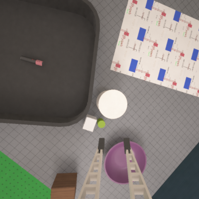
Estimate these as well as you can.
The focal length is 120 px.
**Question:** What depth would a depth sensor at the camera report for the block at (89,123)? (in cm)
**Answer:** 28.1

**Question:** Length of the straight line joining the cylinder at (112,103) and the bin at (45,42)? (in cm)
**Answer:** 21.2

**Question:** Camera-wise, the cap at (101,123) or the cylinder at (112,103), which is closer?
**Answer:** cylinder

